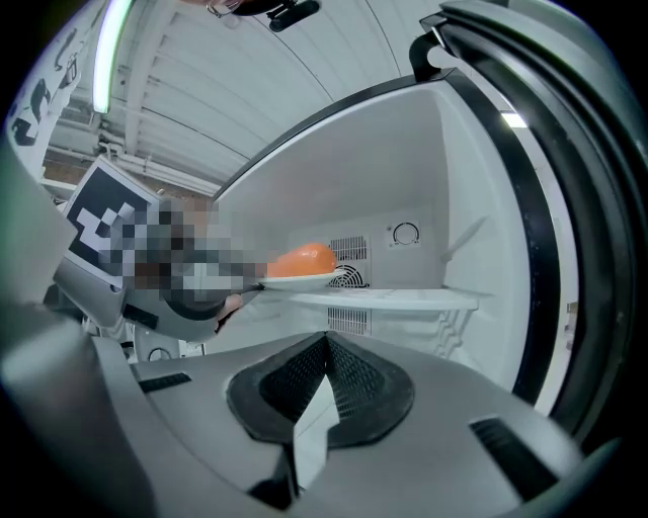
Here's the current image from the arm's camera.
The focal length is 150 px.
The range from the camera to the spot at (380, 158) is 0.144 meters.
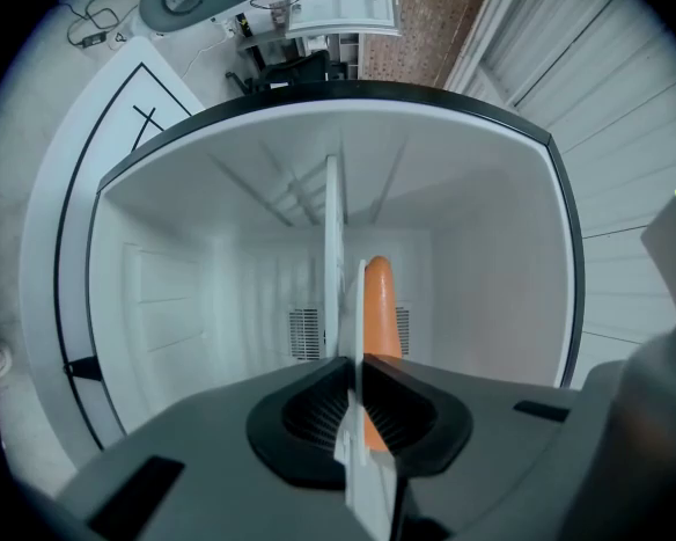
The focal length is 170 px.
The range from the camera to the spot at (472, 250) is 0.157 meters.
